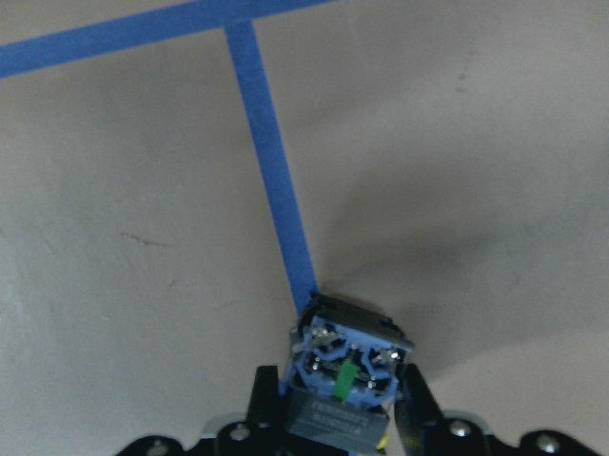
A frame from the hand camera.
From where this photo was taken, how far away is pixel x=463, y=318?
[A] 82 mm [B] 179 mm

[B] 179 mm

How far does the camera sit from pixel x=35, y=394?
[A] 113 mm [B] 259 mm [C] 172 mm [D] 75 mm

[C] 172 mm

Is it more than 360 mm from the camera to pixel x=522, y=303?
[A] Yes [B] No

[B] No

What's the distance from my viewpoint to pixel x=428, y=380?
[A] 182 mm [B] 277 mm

[A] 182 mm

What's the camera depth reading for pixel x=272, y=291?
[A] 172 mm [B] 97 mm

[A] 172 mm

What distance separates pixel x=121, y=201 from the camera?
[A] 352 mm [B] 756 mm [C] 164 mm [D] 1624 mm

[C] 164 mm

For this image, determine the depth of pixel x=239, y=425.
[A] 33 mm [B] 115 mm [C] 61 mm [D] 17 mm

[B] 115 mm

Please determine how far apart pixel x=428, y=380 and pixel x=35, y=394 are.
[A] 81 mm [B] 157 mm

[B] 157 mm

